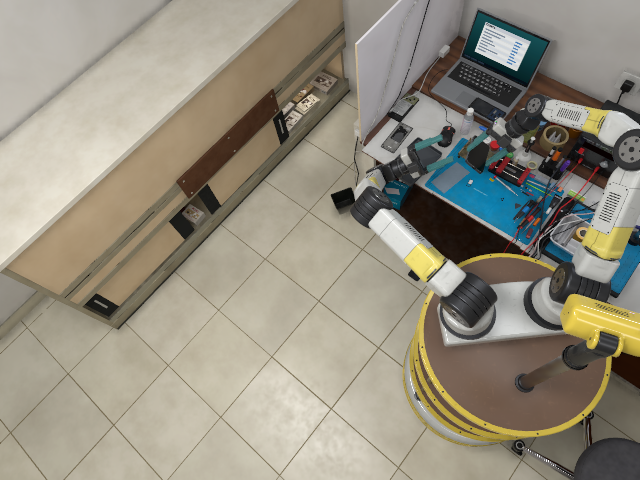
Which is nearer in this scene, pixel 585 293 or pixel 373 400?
pixel 585 293

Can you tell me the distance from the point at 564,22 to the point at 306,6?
1.172 metres

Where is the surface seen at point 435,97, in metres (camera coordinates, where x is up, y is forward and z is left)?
(0.617, 2.027, -0.500)

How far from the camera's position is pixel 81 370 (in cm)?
251.1

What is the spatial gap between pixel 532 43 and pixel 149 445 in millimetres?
2502

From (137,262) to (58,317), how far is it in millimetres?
663

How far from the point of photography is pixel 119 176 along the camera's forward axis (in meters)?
1.984

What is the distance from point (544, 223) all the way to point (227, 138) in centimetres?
152.5

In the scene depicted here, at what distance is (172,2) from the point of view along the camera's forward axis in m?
2.266

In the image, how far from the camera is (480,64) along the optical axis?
2.036 metres

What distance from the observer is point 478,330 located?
4.550ft

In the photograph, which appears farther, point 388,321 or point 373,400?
point 388,321

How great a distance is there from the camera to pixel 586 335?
92.4 centimetres

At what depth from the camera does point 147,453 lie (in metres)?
2.299

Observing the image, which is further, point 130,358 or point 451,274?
point 130,358

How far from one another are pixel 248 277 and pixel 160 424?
866mm

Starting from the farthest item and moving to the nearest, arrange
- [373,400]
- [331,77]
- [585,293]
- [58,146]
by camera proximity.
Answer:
[331,77], [373,400], [58,146], [585,293]

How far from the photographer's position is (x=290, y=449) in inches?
88.08

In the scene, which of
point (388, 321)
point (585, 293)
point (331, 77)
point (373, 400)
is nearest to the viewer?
point (585, 293)

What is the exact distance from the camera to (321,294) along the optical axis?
2.544 m

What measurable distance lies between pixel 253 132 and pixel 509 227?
142.5cm

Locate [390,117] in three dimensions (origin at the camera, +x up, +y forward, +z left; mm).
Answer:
(529, 2023, -305)

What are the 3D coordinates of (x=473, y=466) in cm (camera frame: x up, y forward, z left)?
(-102.8, 212.5, -69.7)
